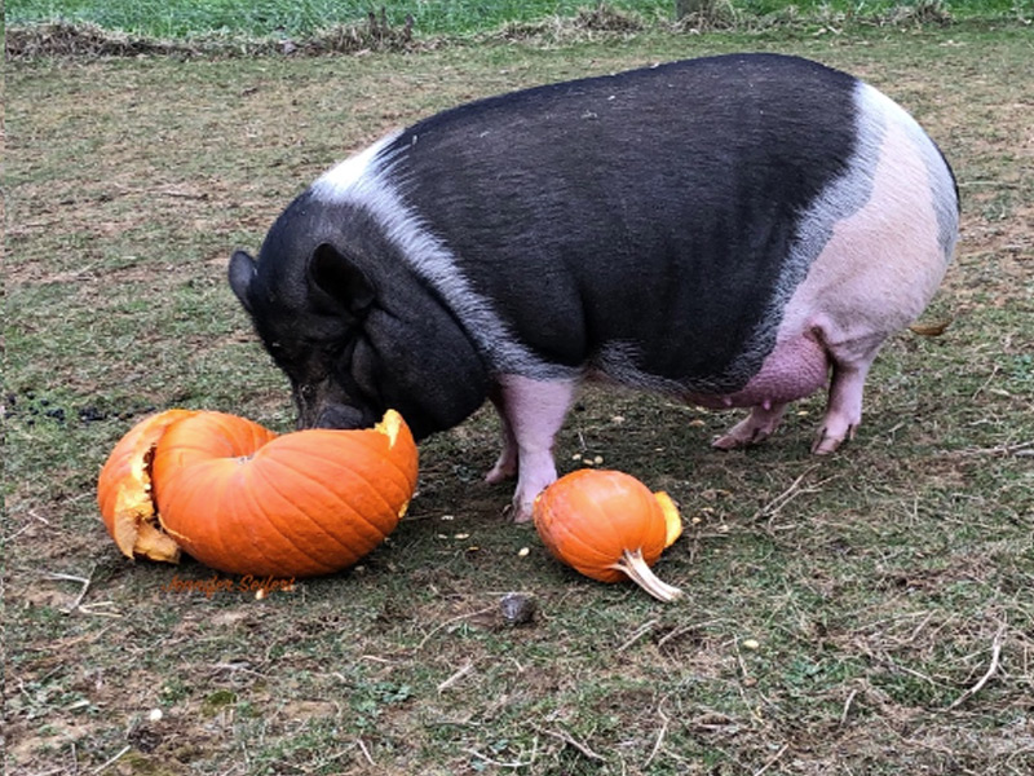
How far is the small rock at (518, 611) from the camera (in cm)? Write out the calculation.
Endpoints: (498, 608), (537, 608)
True span: about 9.3 cm
Span in the image = 537 - 498 = 39 px
Focal length: about 1360 px
Depth = focal length * true span / span in the image = 1360 * 9.3 / 39 = 324.3 cm
